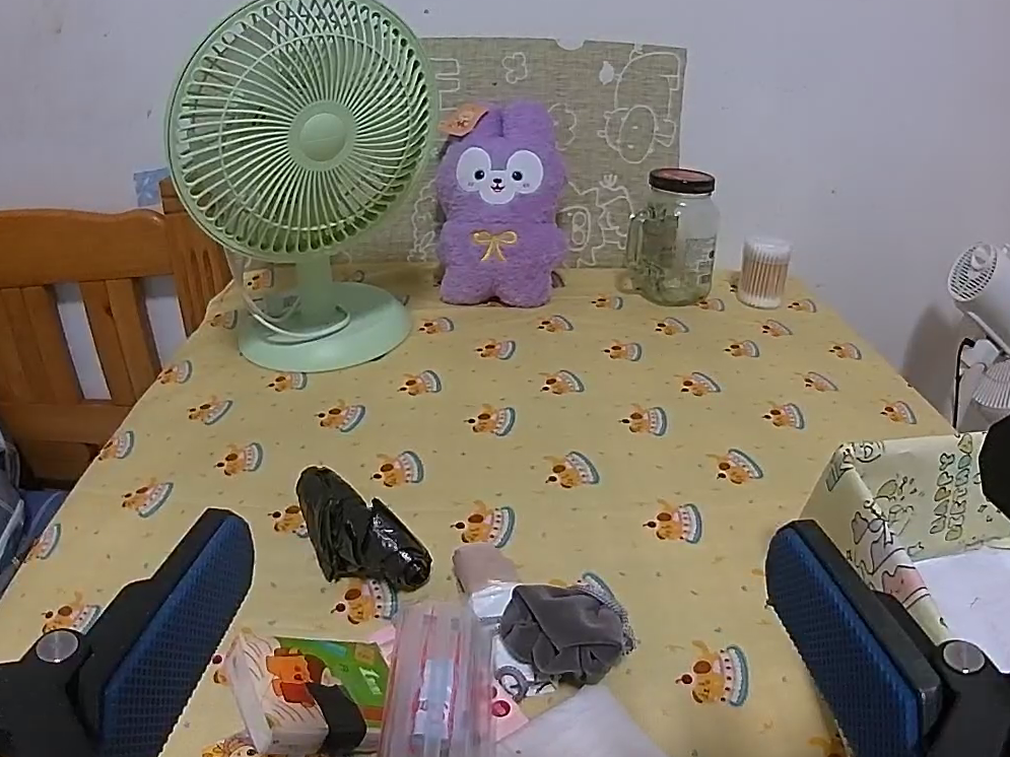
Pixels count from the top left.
[request] With a close-up lens at one fixed working distance, which of the grey cloth at (569, 632) or the purple plush rabbit would take more scanning to image completely? Answer in JSON.
[reply] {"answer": "the purple plush rabbit"}
[request] Relative to the green desk fan, does the purple plush rabbit belong to the background or the foreground of the shot? Answer in JSON.
[reply] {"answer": "the background"}
[request] Seen from the camera, does reaching the purple plush rabbit from its left put the hand between the green desk fan and the purple plush rabbit? Answer in JSON.
[reply] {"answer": "yes"}
[request] Towing the green desk fan and the purple plush rabbit away from the lens together, is the purple plush rabbit the trailing one? Answer in JSON.
[reply] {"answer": "no"}
[request] Tracing a straight line with your finger from the green desk fan toward the purple plush rabbit, do you move left or right? Answer in JSON.
[reply] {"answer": "right"}
[request] When carrying the grey cloth at (569, 632) past obstacles, does the arm need less clearance than with the purple plush rabbit? Answer in JSON.
[reply] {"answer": "yes"}
